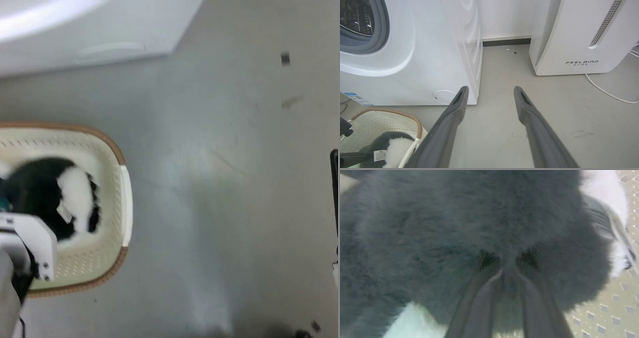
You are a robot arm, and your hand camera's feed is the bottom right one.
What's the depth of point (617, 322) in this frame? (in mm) Somewhere near 166 millimeters.
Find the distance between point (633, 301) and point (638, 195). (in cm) My estimate is 8.1 centimeters.
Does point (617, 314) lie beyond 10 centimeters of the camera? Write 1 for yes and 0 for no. 1
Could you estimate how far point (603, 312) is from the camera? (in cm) I'd estimate 17.9 centimeters.
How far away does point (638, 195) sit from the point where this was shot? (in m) Depth: 0.162 meters.
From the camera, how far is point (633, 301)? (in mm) Somewhere near 166 millimeters.
